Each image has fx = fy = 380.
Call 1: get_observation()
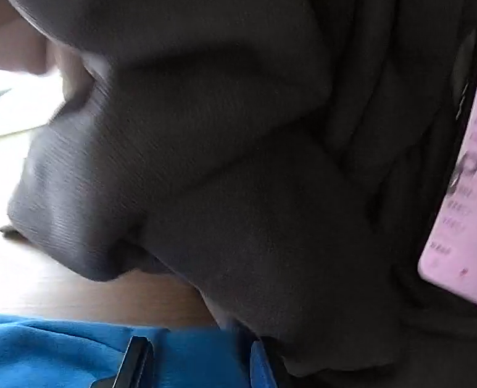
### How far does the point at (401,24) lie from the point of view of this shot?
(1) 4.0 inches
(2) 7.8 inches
1

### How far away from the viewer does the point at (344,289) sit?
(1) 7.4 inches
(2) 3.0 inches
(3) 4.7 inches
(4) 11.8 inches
3

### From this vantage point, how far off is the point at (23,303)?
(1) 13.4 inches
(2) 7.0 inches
2

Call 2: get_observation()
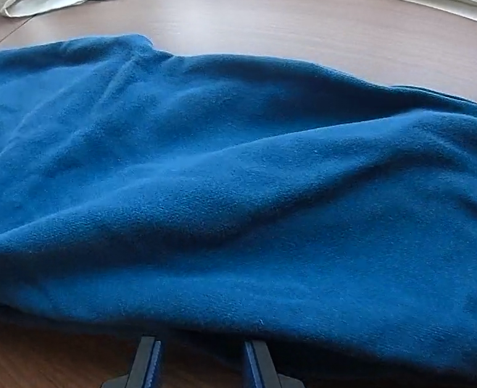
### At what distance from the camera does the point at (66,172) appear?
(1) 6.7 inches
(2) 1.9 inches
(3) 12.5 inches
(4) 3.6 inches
1

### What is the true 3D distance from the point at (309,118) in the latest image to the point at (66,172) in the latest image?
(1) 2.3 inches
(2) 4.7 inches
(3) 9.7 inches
2

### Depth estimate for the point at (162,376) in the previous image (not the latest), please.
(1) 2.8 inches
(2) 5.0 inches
2

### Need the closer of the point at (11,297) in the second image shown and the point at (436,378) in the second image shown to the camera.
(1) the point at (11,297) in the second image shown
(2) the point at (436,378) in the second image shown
2

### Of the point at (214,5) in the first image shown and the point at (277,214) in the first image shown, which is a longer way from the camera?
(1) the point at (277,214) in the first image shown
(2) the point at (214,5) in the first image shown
1

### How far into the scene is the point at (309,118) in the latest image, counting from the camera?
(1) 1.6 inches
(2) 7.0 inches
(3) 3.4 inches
2

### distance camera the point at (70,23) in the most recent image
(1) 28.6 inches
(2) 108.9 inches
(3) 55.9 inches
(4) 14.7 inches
4

